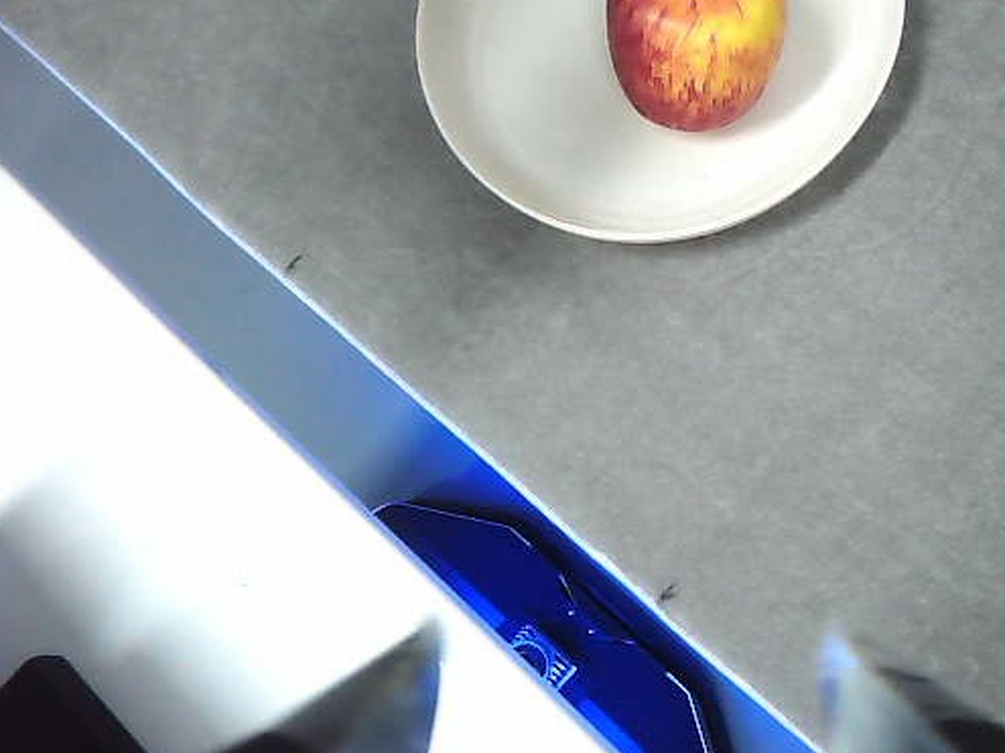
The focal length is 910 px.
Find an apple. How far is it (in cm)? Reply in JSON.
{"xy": [695, 47], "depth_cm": 32.9}
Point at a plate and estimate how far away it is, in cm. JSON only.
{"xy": [528, 106], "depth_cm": 40.1}
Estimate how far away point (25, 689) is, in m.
0.368
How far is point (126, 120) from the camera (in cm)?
42.5
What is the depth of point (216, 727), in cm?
36.4
